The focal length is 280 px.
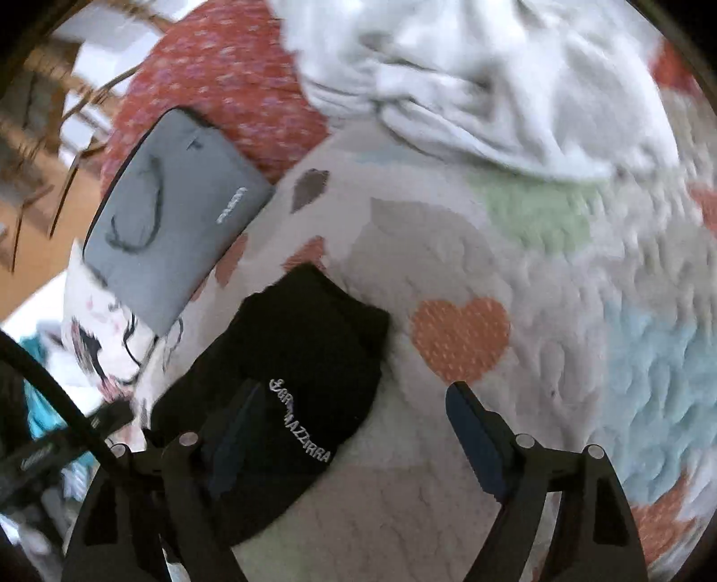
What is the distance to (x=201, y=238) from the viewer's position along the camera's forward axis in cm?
40.9

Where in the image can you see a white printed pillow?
[103, 331]

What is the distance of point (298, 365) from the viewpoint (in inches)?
7.16

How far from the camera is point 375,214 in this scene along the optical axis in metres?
0.24

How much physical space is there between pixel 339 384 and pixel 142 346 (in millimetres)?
563

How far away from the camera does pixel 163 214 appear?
38.4 cm

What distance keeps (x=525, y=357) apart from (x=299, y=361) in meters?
0.14

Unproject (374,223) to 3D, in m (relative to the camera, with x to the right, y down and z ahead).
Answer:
(0.017, -0.073, 0.235)

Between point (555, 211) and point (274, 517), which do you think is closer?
point (555, 211)

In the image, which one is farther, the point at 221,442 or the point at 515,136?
the point at 515,136

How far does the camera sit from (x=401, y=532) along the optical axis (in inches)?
4.61

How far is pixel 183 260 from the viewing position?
420 millimetres

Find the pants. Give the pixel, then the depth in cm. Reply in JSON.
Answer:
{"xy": [295, 358], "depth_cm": 18.5}

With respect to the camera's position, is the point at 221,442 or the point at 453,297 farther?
the point at 453,297

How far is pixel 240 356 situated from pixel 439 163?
235 millimetres

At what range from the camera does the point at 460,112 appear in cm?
17.0

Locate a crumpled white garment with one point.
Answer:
[471, 75]

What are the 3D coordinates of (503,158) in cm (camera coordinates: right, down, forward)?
(9.7, -9.7, 14.3)

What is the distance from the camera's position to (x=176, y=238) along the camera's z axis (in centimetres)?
40.4

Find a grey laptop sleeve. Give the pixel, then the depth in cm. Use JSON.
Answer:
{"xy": [175, 233], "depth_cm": 40.1}

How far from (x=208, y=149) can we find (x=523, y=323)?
488 mm
